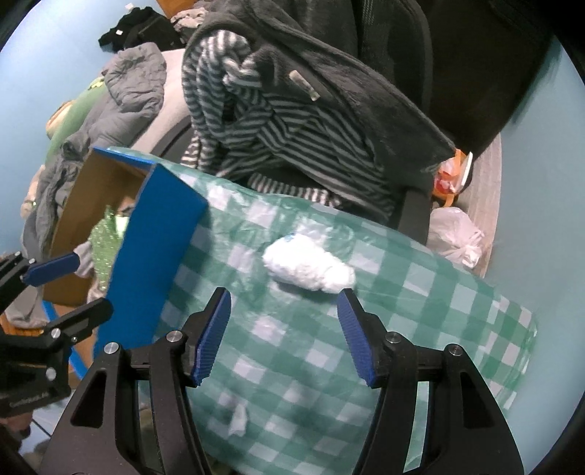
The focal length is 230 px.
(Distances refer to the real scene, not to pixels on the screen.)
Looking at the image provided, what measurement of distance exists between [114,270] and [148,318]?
0.104m

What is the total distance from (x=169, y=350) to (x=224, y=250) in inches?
8.48

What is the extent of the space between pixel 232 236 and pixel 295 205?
0.285ft

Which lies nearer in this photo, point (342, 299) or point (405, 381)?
point (405, 381)

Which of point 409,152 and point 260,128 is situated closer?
point 409,152

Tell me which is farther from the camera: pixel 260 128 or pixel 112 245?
pixel 260 128

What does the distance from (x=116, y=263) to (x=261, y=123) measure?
37.5 cm

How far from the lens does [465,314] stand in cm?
19.3

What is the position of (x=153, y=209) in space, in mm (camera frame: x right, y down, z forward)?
(-137, -28, 210)

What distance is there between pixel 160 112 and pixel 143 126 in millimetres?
97

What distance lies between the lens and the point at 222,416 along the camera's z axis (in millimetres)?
223

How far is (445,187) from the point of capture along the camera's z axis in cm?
58.9

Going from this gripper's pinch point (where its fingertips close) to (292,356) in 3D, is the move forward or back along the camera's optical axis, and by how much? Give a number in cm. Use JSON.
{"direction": "forward", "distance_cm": 10.0}

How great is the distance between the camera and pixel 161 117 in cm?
75.5

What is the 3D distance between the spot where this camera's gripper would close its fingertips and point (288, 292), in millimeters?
122

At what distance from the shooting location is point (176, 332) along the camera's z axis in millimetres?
75

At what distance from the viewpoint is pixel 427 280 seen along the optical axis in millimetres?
217

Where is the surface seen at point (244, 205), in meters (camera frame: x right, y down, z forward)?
(-0.050, -0.039, 0.286)

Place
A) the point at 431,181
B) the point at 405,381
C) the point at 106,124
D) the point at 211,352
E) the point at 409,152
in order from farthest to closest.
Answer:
the point at 106,124 → the point at 431,181 → the point at 409,152 → the point at 211,352 → the point at 405,381

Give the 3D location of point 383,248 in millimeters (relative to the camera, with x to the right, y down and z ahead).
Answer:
(113, 14, 238)

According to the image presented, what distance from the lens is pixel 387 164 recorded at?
0.321m

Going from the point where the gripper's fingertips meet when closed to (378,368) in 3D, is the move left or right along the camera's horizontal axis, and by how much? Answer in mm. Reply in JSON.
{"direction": "right", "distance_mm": 31}

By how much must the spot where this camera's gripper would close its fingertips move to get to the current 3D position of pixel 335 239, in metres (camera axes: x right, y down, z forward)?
(0.058, -0.033, 0.123)

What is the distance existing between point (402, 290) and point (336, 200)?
28.3 cm

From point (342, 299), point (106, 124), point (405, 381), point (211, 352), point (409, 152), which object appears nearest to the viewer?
point (405, 381)

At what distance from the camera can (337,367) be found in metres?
0.216

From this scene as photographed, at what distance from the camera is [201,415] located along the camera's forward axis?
0.227 metres
